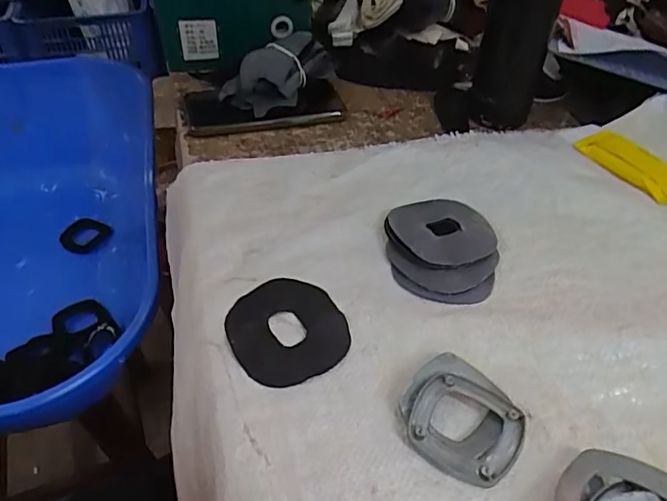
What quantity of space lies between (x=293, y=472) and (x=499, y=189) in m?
0.315

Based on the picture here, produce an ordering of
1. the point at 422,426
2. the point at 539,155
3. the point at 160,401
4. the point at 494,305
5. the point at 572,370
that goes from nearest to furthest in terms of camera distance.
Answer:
the point at 422,426 < the point at 572,370 < the point at 494,305 < the point at 539,155 < the point at 160,401

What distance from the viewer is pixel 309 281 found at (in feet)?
1.297

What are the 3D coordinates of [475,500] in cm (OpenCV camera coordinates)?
(7.6, 13.4, 29.0)

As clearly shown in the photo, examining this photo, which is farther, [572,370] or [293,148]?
[293,148]

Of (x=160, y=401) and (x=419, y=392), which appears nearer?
(x=419, y=392)

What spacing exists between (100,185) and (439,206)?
60.6 centimetres

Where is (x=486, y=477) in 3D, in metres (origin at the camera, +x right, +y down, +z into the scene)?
(0.082, 0.123, 0.292)

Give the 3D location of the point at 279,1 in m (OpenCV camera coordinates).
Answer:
(-0.062, -0.285, 0.612)

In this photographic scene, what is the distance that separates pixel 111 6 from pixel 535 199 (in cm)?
174.5

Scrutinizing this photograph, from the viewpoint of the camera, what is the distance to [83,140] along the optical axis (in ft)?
2.758

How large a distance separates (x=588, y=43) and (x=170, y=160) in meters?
0.857

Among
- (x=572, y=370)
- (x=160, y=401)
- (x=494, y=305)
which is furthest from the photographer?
(x=160, y=401)

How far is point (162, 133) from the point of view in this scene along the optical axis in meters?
1.220

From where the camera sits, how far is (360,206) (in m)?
0.469

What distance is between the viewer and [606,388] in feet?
1.128

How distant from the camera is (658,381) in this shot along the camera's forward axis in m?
0.345

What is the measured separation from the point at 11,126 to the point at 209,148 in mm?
499

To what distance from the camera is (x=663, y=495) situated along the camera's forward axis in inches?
10.80

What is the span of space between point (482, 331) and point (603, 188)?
22.1 cm

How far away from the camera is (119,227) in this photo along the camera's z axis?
81.0 cm

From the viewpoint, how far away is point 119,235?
80.6cm

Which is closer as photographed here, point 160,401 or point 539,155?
point 539,155
